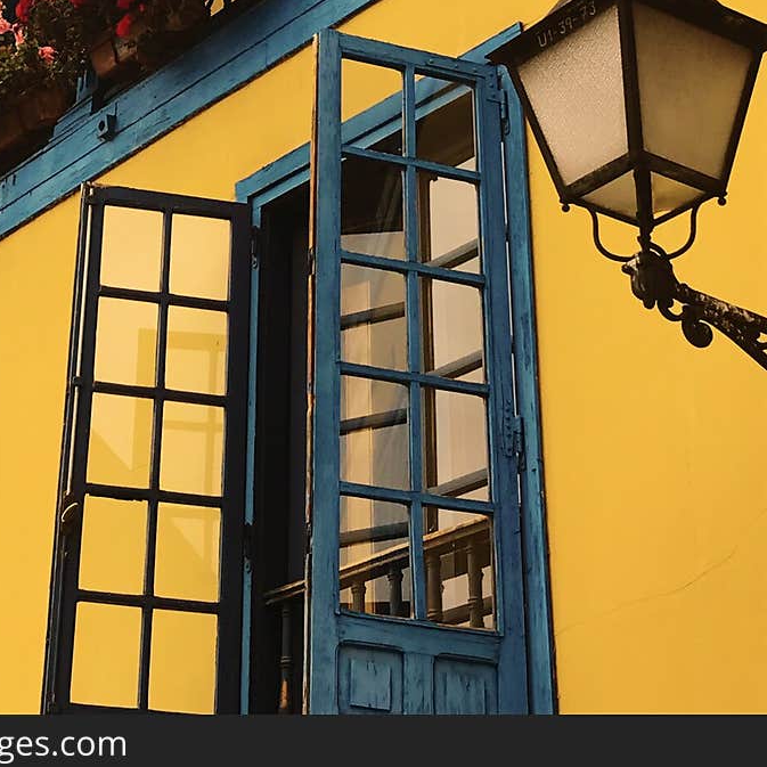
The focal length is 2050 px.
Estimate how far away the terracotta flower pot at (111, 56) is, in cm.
816.4
